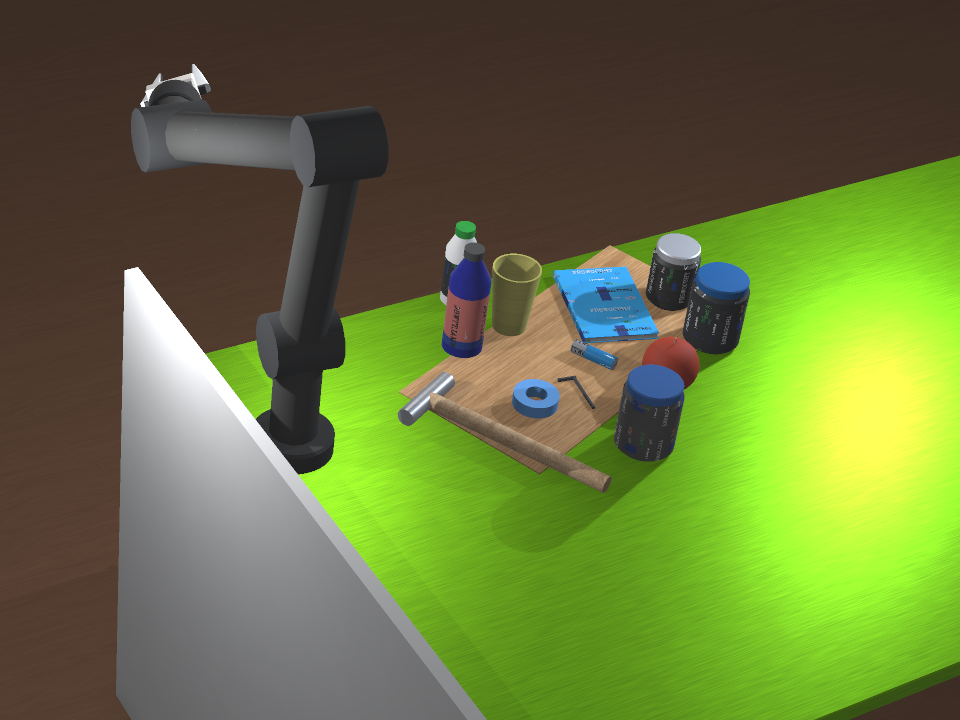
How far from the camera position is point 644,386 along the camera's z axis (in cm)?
315.9

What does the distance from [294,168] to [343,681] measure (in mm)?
638

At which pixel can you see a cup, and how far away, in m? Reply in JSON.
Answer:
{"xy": [513, 292], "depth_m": 3.346}

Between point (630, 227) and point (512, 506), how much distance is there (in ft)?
6.083

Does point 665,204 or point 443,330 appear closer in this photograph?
point 443,330

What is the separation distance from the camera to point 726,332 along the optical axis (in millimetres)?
3397

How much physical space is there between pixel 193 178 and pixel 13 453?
96.5cm

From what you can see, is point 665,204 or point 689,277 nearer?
point 689,277

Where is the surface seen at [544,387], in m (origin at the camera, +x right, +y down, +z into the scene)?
(0.093, 0.040, 3.286)

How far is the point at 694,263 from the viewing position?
346.0cm

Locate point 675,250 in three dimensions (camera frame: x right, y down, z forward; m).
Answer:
(0.296, -0.166, 3.454)

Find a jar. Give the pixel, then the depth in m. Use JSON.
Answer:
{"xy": [673, 271], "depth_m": 3.452}

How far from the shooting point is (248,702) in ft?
10.271

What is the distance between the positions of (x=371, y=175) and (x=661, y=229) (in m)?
2.169

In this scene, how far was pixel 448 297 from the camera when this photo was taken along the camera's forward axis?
10.863 feet

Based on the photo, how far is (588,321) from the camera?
3.440m

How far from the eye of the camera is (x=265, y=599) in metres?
2.983

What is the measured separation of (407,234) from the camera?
15.611ft

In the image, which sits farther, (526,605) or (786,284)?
(786,284)
